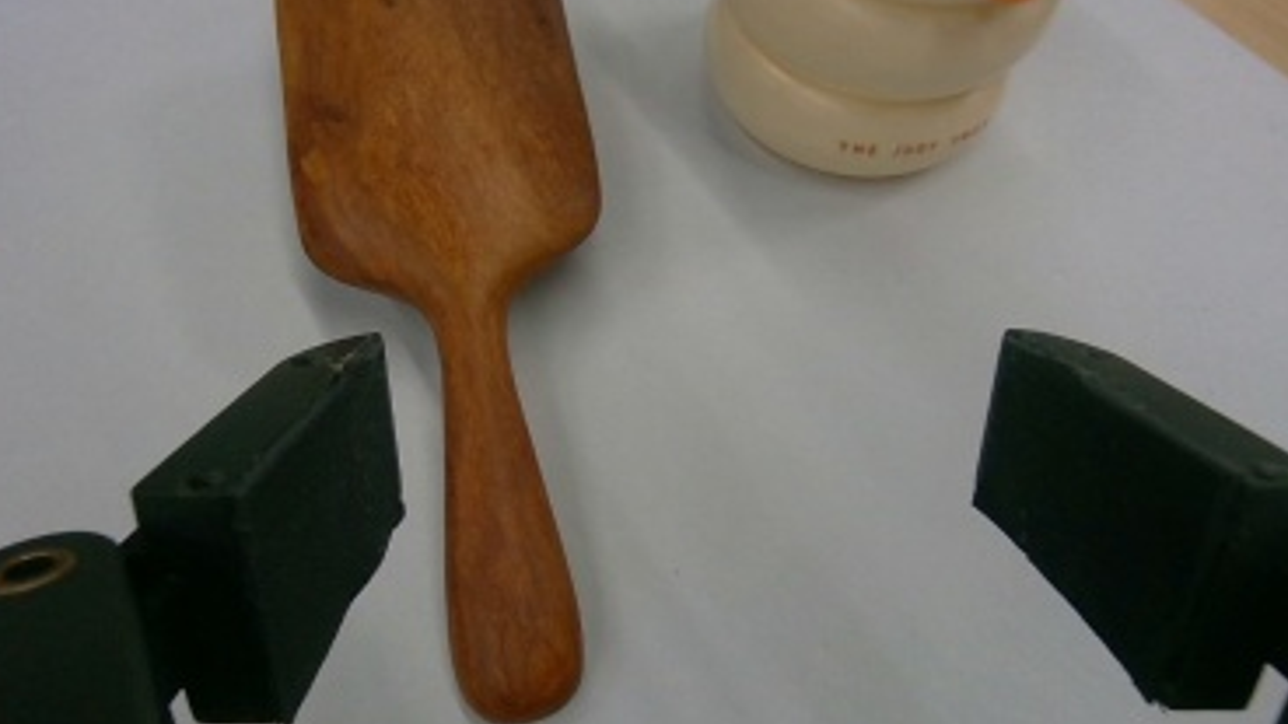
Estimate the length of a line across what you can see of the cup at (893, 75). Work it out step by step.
Physical span ≈ 8.9 cm
Edge pixels: (712, 75), (1006, 75)
Span in pixels = 1006 − 712 = 294 px
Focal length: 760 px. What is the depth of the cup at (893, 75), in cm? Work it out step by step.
Distance from the camera = focal length × physical span ÷ span in pixels = 760 × 8.9 ÷ 294 = 23.0 cm
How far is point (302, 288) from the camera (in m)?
0.23
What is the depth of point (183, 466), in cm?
7.1
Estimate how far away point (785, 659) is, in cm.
18.6
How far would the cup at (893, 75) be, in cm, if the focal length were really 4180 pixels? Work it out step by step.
Distance from the camera = focal length × physical span ÷ span in pixels = 4180 × 8.9 ÷ 294 = 126.5 cm
